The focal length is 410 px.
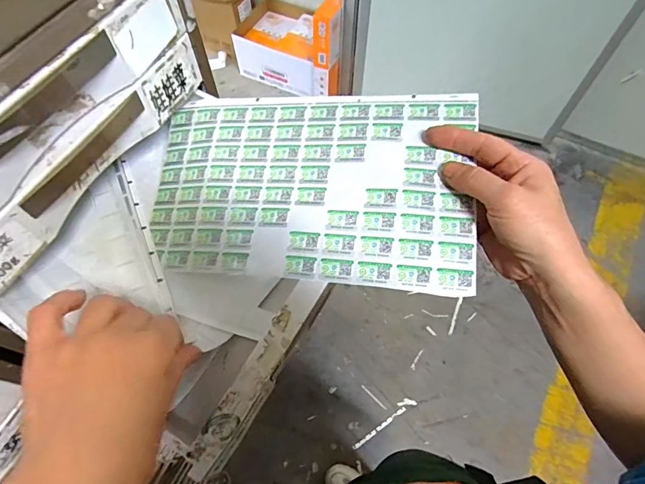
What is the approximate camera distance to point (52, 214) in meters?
0.307

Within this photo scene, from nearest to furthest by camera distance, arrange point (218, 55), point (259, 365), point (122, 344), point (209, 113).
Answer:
point (122, 344)
point (259, 365)
point (209, 113)
point (218, 55)

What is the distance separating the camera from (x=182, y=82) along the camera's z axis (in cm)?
37.3

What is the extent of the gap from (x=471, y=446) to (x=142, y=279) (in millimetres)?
1255

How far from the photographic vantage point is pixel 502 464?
48.27 inches

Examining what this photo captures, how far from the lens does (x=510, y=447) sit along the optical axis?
1252mm

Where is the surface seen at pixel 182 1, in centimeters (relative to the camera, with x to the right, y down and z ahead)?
(-11.6, -19.9, 33.4)

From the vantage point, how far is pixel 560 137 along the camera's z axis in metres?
1.926

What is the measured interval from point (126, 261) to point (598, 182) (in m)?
2.132

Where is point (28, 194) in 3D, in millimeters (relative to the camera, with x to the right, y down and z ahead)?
(-205, -33, 278)

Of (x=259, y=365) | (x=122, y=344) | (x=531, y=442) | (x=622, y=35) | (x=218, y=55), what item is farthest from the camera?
(x=218, y=55)

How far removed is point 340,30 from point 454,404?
60.76 inches

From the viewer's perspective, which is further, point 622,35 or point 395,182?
point 622,35

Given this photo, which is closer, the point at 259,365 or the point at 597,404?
the point at 259,365

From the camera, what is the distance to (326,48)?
173.1cm

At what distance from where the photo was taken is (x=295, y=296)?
300mm

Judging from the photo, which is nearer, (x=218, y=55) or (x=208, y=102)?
(x=208, y=102)

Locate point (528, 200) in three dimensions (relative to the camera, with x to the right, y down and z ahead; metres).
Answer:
(0.137, -0.028, 0.276)

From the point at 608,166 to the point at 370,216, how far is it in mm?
2098

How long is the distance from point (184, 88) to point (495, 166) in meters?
0.280

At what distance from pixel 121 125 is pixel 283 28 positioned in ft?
6.475

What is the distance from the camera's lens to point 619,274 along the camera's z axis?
65.07 inches

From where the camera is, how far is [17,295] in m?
0.308
